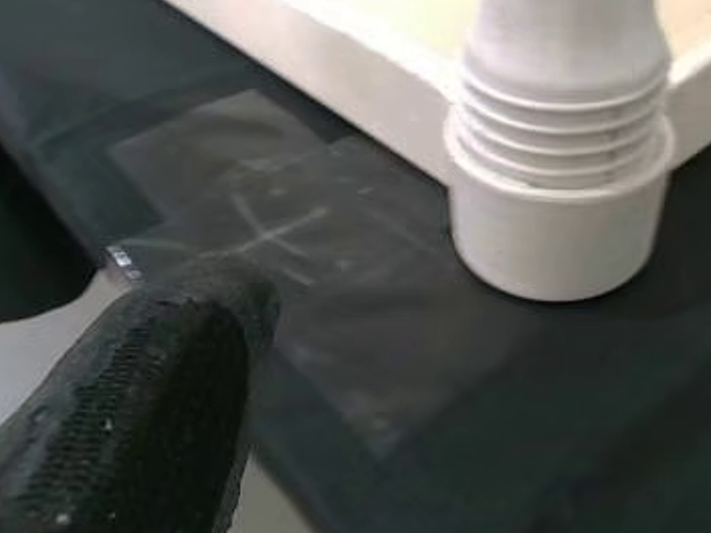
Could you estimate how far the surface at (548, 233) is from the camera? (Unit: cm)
The camera is 16.2 centimetres from the surface at (548, 233).
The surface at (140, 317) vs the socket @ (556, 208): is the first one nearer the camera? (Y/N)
Y.
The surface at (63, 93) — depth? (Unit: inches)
Somewhere near 10.2 inches.
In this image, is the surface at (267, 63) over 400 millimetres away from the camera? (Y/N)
N.
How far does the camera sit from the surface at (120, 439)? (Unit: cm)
Looks like 7.1 centimetres.
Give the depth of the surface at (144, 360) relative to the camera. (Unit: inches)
Roughly 2.9 inches.
